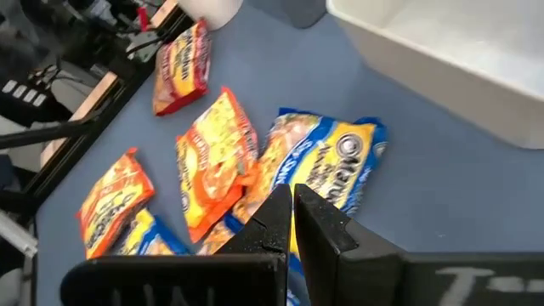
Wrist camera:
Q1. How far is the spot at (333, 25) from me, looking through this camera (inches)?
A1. 13.1 inches.

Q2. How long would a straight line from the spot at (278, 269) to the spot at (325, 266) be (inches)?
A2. 1.4 inches.

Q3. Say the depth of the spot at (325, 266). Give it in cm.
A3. 6.8 centimeters.

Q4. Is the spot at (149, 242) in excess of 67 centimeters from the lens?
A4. No.

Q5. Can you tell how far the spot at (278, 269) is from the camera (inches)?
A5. 1.5 inches.

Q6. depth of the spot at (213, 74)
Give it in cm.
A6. 42.5 centimeters.

